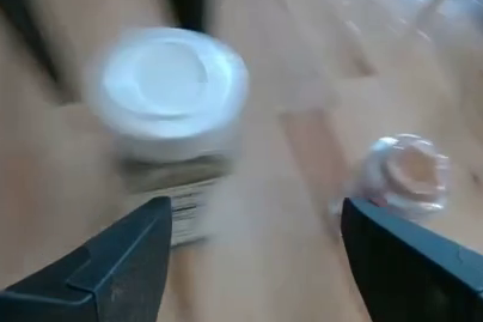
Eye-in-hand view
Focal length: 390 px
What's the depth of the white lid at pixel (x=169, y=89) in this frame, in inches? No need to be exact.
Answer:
Roughly 5 inches.
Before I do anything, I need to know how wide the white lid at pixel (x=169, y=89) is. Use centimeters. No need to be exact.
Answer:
Roughly 4 centimeters.
